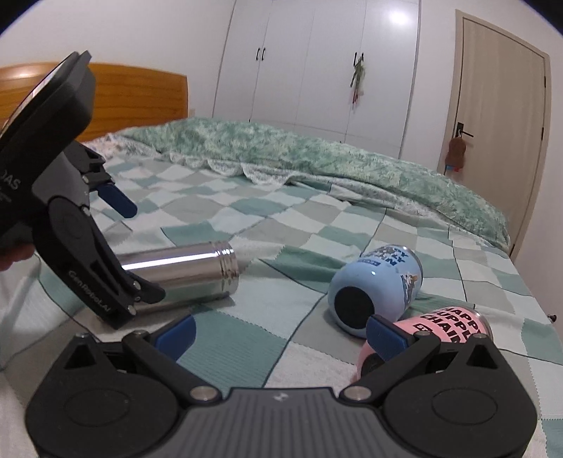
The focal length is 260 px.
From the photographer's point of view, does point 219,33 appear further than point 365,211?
Yes

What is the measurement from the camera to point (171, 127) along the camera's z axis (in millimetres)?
1197

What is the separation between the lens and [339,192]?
76.6 centimetres

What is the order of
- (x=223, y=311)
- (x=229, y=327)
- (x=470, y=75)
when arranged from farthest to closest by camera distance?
(x=470, y=75)
(x=223, y=311)
(x=229, y=327)

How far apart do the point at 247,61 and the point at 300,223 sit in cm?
223.4

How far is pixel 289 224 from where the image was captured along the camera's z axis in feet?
1.695

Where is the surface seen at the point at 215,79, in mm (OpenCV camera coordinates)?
(-639, -1693, 2071)

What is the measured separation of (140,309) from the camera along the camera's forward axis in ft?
0.740

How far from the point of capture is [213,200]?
22.42 inches

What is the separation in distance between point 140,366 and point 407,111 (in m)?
2.125

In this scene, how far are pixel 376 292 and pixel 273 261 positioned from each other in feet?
0.490

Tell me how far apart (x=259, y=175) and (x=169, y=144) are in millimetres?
578

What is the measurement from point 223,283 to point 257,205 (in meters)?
0.342

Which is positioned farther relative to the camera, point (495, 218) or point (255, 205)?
point (495, 218)

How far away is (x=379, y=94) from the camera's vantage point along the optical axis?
5.328 ft

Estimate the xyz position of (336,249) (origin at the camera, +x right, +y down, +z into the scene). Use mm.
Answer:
(95, -8, 445)

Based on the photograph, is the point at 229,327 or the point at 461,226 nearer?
the point at 229,327

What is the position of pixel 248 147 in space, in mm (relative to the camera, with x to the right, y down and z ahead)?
(-137, -441, 1016)

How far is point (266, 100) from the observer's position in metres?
2.006

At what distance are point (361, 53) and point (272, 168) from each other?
1.589m

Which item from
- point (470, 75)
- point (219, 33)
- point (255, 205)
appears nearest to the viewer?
point (255, 205)

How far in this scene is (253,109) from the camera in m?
2.085

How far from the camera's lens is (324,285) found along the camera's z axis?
34.0cm
